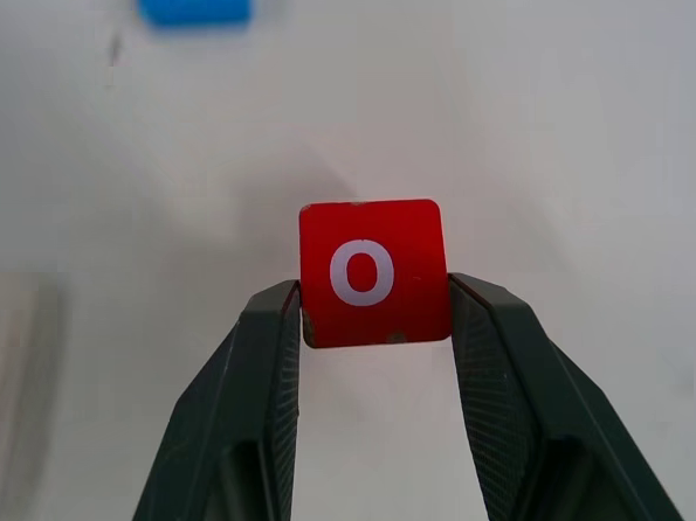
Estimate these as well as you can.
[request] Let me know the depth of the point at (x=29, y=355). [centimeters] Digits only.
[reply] 12.1
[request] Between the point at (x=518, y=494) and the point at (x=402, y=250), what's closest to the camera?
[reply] point at (x=518, y=494)
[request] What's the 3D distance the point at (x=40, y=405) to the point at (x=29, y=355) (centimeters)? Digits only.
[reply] 1.3
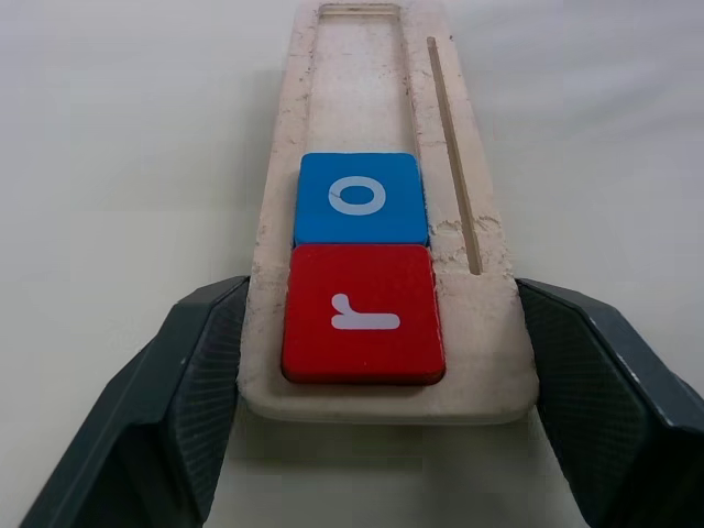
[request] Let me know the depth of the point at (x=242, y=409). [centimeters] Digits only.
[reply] 9.9
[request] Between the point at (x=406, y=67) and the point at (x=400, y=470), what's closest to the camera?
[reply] point at (x=400, y=470)
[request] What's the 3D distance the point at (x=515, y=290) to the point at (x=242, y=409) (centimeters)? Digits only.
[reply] 6.7
